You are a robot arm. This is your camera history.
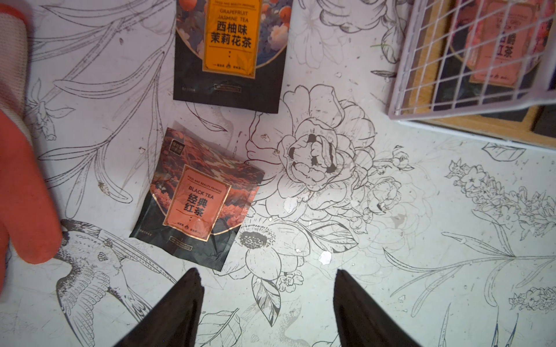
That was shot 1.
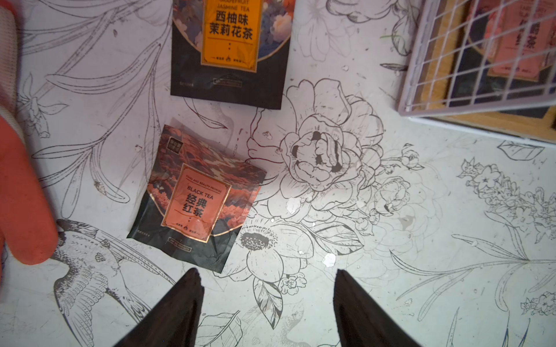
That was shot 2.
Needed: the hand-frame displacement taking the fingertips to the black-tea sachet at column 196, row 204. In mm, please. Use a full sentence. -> Relative to the gripper's fingertips, the black-tea sachet at column 196, row 204 is positioned 54 mm left, 1 mm up and 56 mm forward.
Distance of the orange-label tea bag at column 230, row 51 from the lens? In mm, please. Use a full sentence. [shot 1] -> The camera is separated from the orange-label tea bag at column 230, row 51 by 136 mm.
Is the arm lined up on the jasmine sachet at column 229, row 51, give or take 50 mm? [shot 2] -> Nope
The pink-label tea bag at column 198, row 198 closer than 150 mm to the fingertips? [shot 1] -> Yep
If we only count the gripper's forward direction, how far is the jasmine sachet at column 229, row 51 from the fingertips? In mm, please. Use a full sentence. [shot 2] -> The approach depth from the fingertips to the jasmine sachet at column 229, row 51 is about 86 mm.
